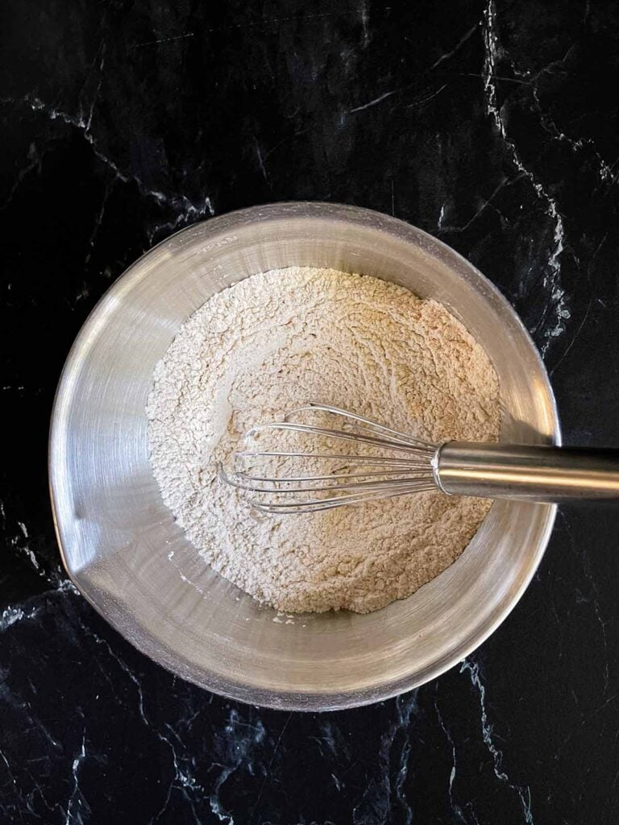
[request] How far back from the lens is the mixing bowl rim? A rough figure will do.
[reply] 567mm
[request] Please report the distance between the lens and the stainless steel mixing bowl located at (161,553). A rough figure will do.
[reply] 603mm
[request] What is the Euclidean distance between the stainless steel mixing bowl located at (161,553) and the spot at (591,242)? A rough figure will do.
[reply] 278mm
